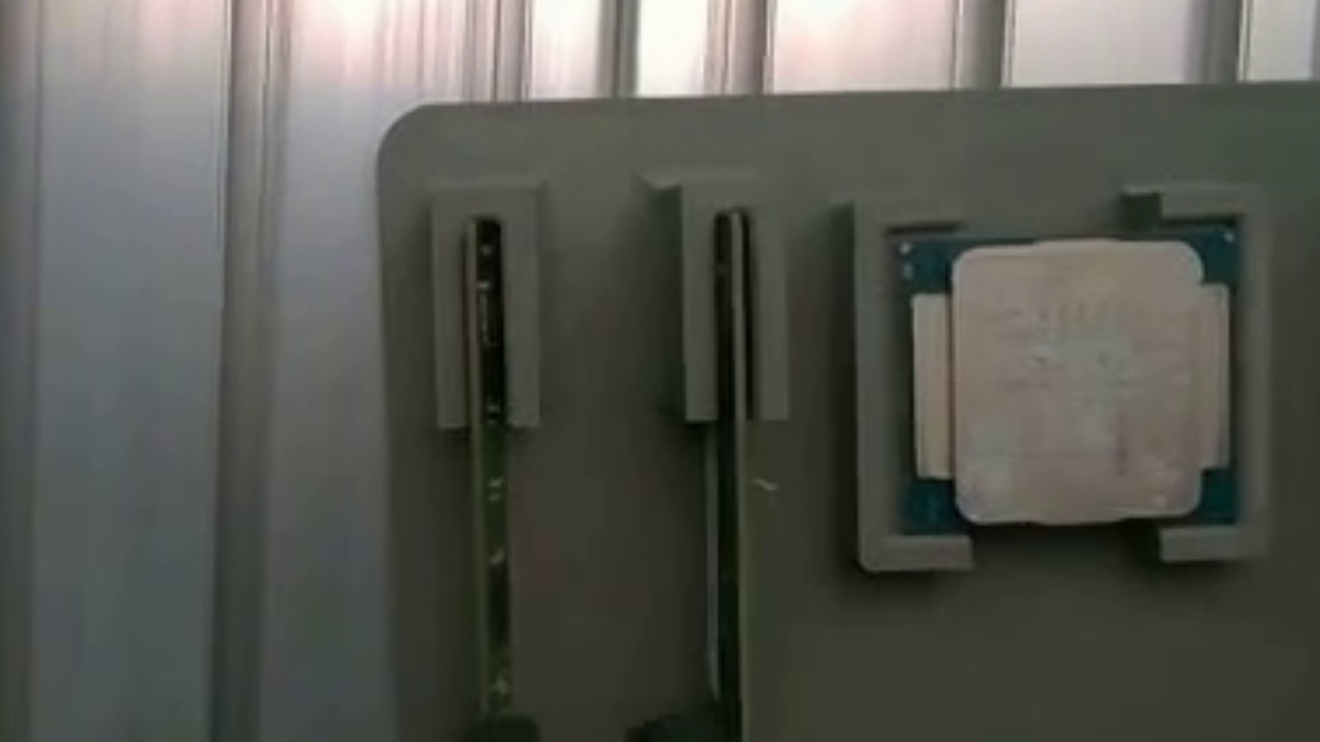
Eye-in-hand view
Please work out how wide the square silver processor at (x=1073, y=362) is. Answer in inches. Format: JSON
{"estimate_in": 1.9}
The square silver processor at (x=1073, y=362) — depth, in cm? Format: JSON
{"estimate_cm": 20.9}
